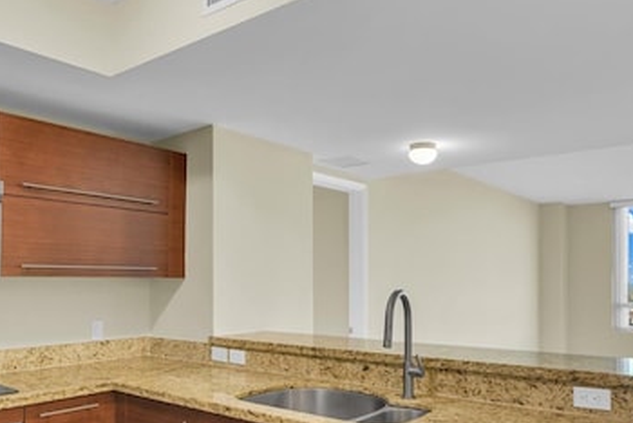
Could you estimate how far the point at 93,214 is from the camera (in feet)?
9.31

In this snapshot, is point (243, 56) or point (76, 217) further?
point (76, 217)

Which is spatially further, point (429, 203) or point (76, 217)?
point (429, 203)

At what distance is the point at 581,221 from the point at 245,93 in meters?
7.42

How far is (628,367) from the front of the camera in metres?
2.04

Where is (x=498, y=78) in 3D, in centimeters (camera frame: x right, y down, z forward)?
(79, -57, 255)

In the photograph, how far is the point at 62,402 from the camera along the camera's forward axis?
2.36 metres

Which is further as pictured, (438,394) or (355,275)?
(355,275)

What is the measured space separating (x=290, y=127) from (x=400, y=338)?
1867 millimetres

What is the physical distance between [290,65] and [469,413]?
1527 millimetres

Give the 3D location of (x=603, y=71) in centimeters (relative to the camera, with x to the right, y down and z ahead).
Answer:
(120, -58, 247)

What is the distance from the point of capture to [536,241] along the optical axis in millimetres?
8734

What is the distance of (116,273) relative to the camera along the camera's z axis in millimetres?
2927

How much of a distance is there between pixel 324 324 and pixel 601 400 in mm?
3373

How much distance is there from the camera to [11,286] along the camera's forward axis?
2842 millimetres

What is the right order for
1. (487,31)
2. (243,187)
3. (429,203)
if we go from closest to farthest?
(487,31) → (243,187) → (429,203)

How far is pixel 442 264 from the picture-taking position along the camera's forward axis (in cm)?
587

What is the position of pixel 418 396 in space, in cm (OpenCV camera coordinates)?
(42, 77, 231)

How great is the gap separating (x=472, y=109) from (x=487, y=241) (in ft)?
14.0

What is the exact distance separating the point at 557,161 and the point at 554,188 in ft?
6.01

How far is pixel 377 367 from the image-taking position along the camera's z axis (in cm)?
249

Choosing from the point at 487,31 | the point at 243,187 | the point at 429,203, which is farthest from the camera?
the point at 429,203

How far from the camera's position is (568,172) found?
624 cm
